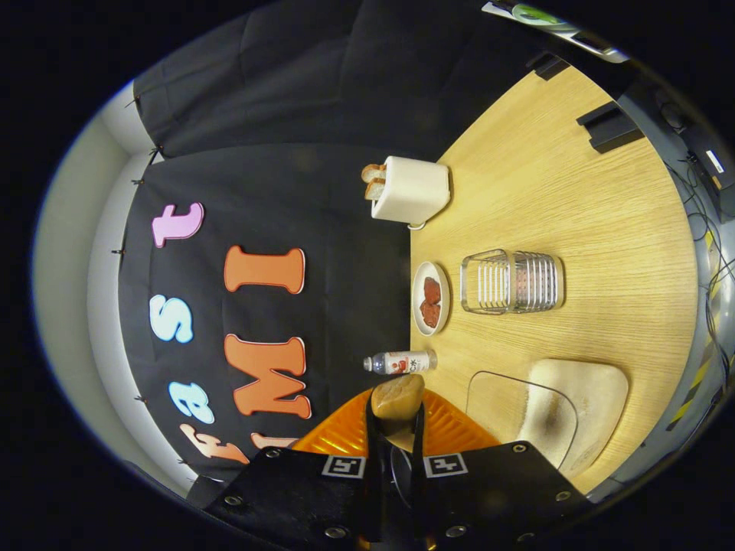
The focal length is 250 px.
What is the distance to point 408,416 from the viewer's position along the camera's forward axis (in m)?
0.097

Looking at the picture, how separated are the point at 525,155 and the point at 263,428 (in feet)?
3.891

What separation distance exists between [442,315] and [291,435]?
78.5cm

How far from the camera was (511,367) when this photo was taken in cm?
32.5

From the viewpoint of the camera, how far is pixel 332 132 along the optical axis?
77.4 centimetres

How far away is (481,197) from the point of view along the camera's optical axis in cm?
42.0

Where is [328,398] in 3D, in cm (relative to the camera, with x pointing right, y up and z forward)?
(-15.5, -50.1, 77.1)

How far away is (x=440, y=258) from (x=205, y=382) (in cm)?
98.4

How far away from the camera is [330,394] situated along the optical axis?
30.53 inches

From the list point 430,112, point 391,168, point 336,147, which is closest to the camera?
point 391,168

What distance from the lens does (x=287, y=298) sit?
2.635 ft

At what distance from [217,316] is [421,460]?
2.949ft

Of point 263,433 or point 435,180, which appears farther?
point 263,433

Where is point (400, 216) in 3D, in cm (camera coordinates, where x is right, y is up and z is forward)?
(8.4, 17.9, 62.3)

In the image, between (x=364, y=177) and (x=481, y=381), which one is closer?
(x=481, y=381)

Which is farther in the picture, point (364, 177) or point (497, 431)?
point (364, 177)

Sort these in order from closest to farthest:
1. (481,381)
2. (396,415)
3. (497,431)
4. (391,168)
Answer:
(396,415)
(497,431)
(481,381)
(391,168)

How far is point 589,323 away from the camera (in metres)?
0.188

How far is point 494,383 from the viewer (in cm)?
36.0

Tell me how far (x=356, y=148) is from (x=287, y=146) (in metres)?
0.288

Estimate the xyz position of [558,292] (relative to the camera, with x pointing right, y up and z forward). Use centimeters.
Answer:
(22.8, -2.3, 22.6)

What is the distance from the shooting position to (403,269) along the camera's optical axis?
0.873 meters

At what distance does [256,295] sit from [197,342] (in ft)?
1.107
